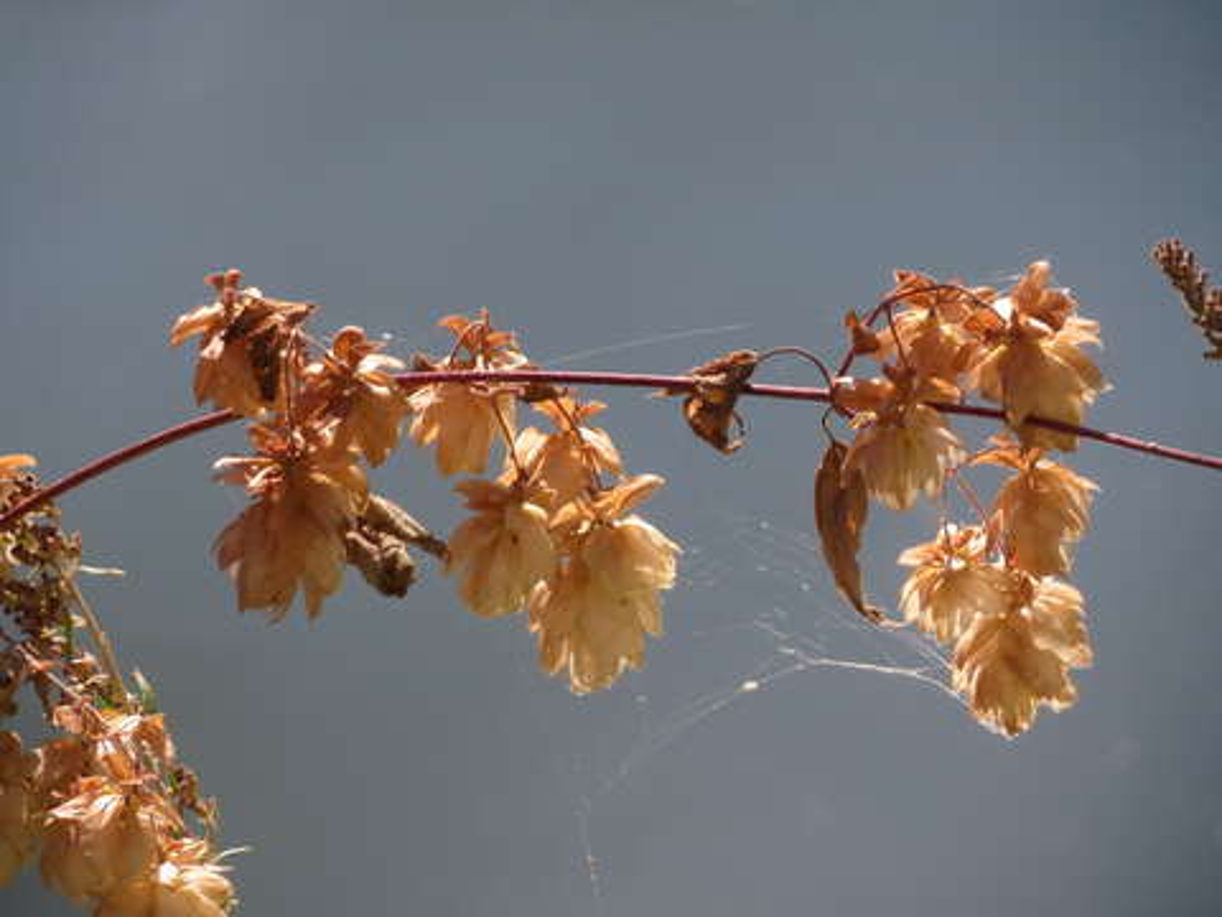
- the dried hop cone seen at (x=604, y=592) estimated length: 4.1 cm
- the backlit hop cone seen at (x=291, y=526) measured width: 2.8 cm
